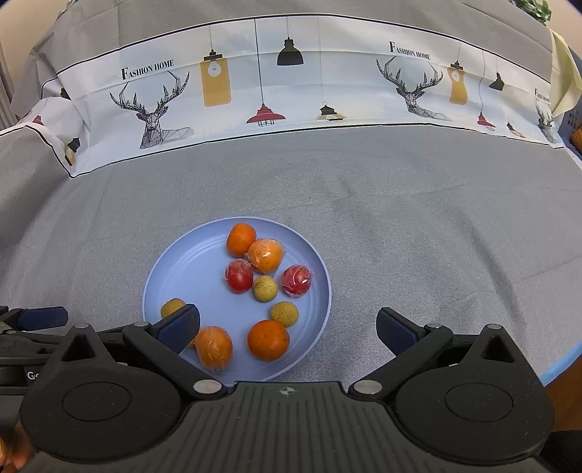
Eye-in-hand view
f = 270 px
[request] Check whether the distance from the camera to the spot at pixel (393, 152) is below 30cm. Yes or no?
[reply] No.
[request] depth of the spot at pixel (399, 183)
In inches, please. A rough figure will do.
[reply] The camera is 15in from the spot at pixel (399, 183).
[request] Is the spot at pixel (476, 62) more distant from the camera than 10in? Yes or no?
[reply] Yes.
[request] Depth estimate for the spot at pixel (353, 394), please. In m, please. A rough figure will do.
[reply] Roughly 0.06m from the viewpoint.
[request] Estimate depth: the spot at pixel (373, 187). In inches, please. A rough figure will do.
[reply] Looks like 15in.
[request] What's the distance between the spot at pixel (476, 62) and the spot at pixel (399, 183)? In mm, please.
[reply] Straight line: 539mm.
